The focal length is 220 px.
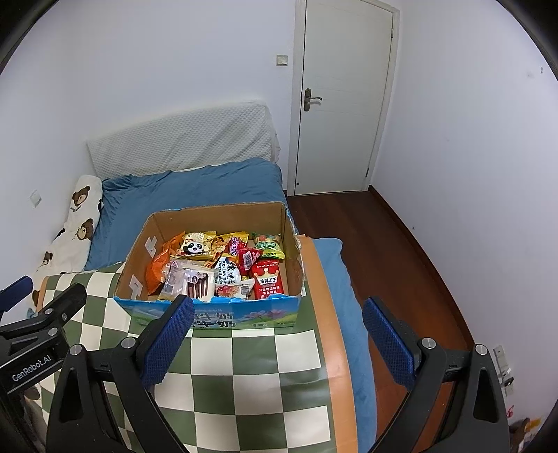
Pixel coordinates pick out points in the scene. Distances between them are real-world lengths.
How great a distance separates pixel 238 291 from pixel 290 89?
157.0cm

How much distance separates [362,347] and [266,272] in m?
0.273

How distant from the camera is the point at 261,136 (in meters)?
1.533

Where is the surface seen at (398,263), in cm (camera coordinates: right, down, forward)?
(102.3, 21.8, 154.2)

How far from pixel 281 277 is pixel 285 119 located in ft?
4.899

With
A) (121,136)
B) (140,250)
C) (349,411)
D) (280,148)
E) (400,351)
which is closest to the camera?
(400,351)

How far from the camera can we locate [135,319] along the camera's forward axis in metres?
0.386

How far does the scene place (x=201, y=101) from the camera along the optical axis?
4.272 feet

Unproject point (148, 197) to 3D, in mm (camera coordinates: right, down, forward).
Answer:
(-827, -261, 1265)

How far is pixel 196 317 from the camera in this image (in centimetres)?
34.9

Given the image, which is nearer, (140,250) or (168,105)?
(140,250)

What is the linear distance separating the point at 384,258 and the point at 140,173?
2.095 metres

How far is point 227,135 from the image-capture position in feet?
4.826

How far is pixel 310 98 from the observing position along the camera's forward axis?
1.443 meters

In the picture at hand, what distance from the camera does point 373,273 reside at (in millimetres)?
1479

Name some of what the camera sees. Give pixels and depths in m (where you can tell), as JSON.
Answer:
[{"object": "orange packet", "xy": [158, 268], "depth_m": 0.416}, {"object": "bear-print pillow", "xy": [75, 230]}, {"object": "open cardboard box", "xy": [146, 240], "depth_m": 0.449}, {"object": "shut white door", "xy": [342, 98], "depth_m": 1.458}, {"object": "green-and-white checkered cloth", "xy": [251, 362], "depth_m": 0.342}, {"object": "red packet", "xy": [268, 281], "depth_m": 0.464}]

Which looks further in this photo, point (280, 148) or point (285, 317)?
point (280, 148)

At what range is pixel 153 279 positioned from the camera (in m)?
0.405
